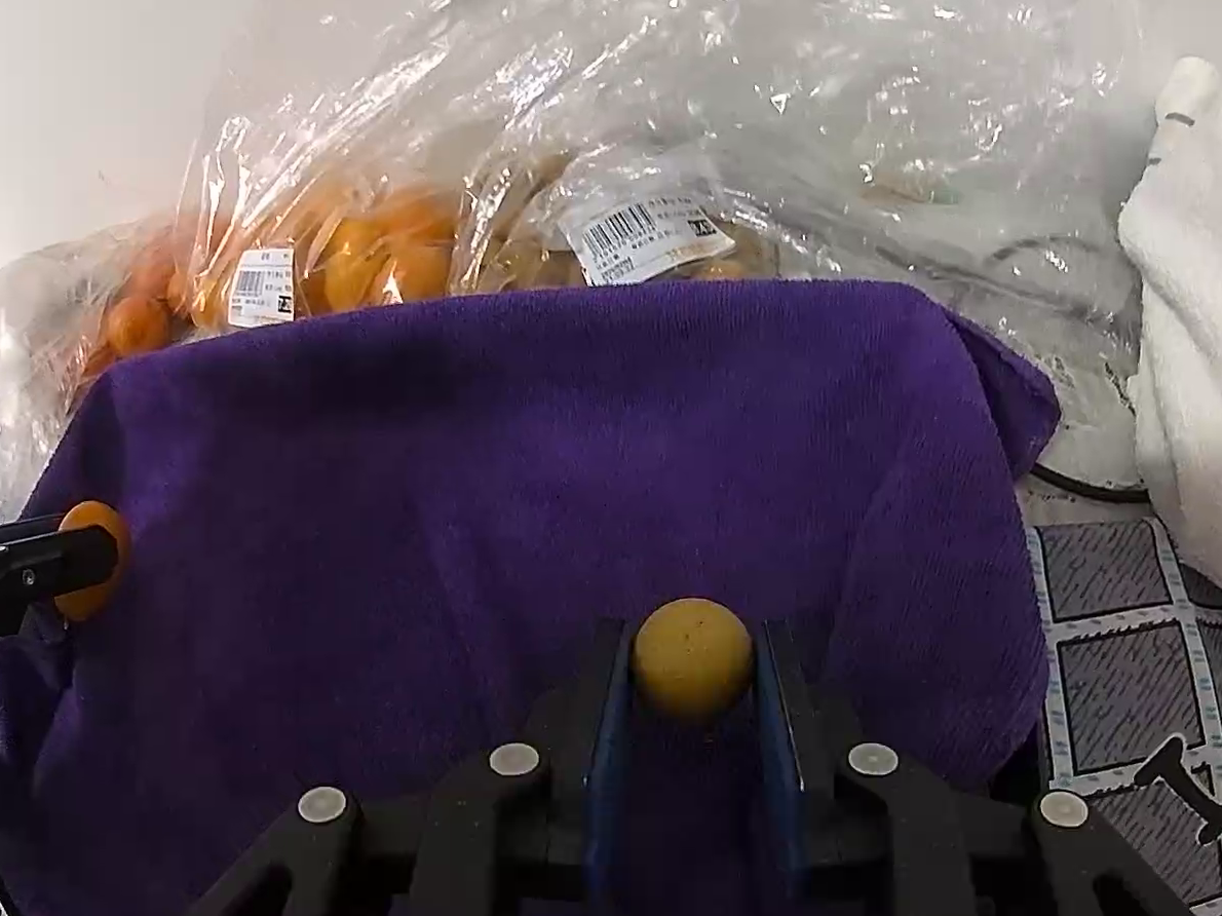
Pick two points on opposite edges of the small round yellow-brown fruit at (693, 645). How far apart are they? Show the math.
True size ≈ 2.2 cm
Edge pixels: (684, 717), (699, 599)
Apparent size = √((699 − 684)² + (717 − 599)²) = 119 px
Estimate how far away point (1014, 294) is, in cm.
20.8
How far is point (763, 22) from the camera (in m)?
0.189
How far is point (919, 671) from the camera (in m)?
0.113
